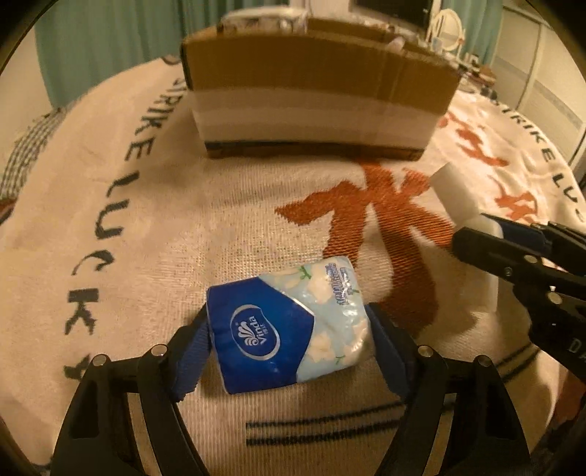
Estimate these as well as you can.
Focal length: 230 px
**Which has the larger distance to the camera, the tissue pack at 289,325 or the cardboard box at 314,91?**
The cardboard box.

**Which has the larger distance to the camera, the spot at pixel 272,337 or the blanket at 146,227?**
The blanket at 146,227.

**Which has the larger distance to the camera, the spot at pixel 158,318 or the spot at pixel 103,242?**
The spot at pixel 103,242.

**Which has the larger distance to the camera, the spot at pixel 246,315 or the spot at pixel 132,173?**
The spot at pixel 132,173.

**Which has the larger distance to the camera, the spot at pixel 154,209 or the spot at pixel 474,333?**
The spot at pixel 154,209.

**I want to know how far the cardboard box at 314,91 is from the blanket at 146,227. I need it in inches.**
Roughly 6.3 inches.

